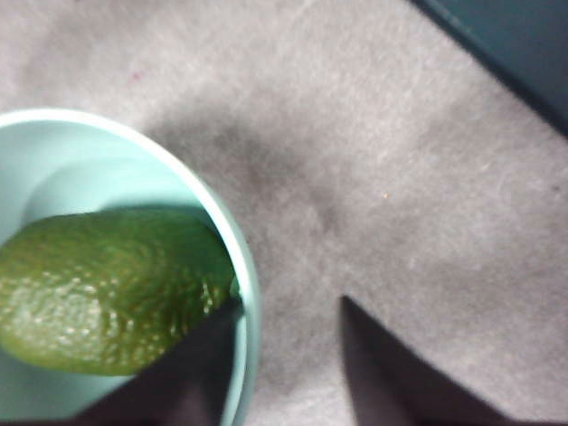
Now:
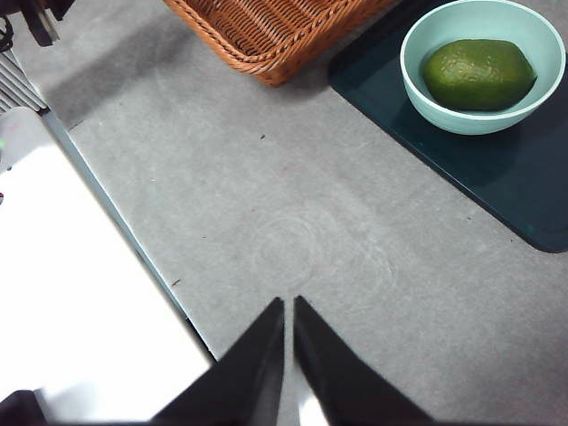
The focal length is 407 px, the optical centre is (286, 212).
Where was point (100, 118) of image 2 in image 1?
out of view
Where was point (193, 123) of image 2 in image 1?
out of view
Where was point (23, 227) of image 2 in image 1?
out of view
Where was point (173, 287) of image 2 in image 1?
out of view
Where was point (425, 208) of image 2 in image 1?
[455, 166]
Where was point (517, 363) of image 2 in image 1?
out of view
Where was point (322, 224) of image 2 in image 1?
hidden
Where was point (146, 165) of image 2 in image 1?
out of view
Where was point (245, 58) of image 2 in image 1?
out of view
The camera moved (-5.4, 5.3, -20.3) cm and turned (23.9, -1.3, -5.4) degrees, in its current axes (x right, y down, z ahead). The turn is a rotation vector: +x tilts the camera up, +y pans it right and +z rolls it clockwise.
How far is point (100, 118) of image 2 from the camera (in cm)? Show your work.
Match in image 1: out of view, so can't triangulate
Estimated depth ≈ 44.3 cm
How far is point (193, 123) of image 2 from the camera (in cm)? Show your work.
Match in image 1: out of view, so can't triangulate
Estimated depth ≈ 41.9 cm
